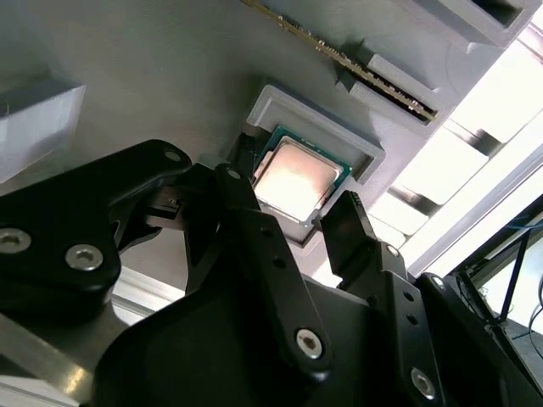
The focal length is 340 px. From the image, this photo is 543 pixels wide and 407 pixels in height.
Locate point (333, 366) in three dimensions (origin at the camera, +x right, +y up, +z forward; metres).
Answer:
(0.012, -0.031, 0.062)

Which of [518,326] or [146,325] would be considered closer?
[146,325]

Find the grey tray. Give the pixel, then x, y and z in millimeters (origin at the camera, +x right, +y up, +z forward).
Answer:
(162, 76), at (-45, 52, 139)

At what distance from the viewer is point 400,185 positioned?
0.17 meters

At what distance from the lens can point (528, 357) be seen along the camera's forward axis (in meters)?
1.53

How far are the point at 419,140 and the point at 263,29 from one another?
8.1cm

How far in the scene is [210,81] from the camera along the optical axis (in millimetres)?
139

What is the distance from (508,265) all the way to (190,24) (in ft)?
4.22

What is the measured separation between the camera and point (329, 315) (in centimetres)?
8.1

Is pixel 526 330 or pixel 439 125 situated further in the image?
pixel 526 330

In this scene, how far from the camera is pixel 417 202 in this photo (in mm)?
174

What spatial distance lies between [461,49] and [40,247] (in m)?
0.15

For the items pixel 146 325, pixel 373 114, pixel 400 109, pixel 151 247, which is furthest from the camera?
pixel 151 247

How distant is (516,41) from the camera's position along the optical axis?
131mm

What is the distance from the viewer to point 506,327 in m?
0.94

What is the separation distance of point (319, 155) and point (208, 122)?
51mm

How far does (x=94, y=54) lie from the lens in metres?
0.14

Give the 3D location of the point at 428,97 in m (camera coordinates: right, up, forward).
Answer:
(0.054, 0.036, 0.115)

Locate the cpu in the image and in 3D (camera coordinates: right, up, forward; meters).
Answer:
(298, 175), at (0.012, 0.011, 0.144)
